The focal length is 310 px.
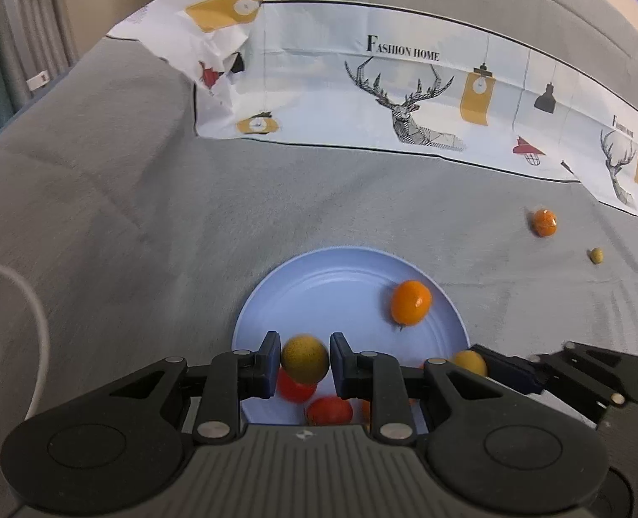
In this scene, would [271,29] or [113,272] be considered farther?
[271,29]

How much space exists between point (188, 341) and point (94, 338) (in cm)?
8.8

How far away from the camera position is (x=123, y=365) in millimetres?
185

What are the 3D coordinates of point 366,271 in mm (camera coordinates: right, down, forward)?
(44, 12, 282)

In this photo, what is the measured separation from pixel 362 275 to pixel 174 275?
0.570 feet

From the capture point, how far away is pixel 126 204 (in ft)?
0.640

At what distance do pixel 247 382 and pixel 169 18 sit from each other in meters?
0.428

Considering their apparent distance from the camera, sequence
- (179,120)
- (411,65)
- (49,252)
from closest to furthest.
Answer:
(49,252) → (179,120) → (411,65)

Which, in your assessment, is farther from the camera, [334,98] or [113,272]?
[334,98]

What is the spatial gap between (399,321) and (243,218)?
7.35 inches

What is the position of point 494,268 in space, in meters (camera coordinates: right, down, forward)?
(0.203, 0.011, 0.320)

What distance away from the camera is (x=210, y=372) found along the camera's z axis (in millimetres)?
85

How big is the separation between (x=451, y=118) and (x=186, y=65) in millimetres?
436

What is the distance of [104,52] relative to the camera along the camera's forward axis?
210 mm

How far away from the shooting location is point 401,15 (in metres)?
0.369

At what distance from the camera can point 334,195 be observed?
35.0 centimetres

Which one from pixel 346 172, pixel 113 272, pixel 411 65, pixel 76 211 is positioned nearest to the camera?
pixel 76 211

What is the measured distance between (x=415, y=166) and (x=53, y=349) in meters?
0.433

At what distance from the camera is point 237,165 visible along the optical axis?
358mm

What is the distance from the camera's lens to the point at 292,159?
377mm

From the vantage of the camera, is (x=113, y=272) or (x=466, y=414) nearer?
(x=466, y=414)

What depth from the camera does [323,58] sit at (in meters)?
0.426

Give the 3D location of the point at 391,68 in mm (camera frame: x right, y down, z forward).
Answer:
(123, -319, 441)
